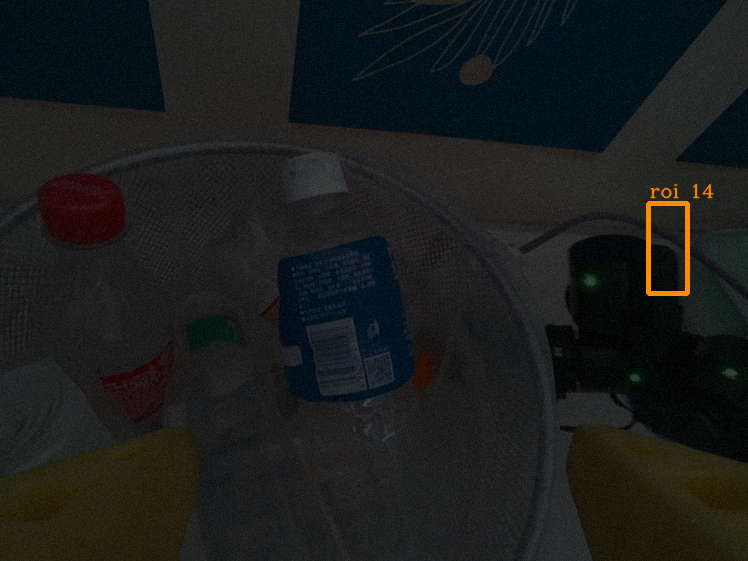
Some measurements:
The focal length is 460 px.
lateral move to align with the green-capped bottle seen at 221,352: 3 in left
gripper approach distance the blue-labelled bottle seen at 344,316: 4 in
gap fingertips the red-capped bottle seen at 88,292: 7 in
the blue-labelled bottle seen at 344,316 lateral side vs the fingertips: Left
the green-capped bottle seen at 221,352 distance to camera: 9 in
